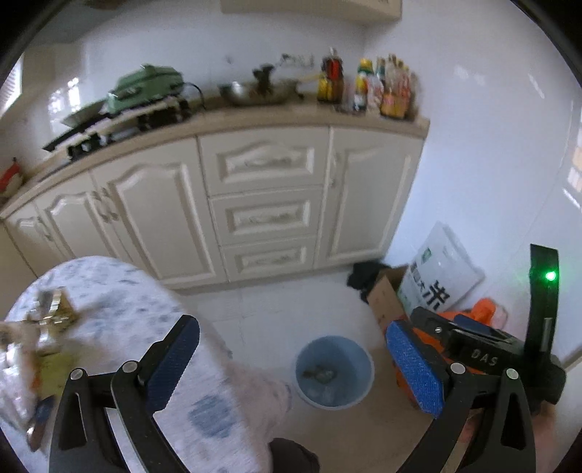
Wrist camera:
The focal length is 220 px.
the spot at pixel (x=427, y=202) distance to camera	80.7 cm
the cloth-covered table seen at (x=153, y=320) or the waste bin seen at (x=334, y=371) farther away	the waste bin
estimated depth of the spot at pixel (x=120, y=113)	50.9 cm
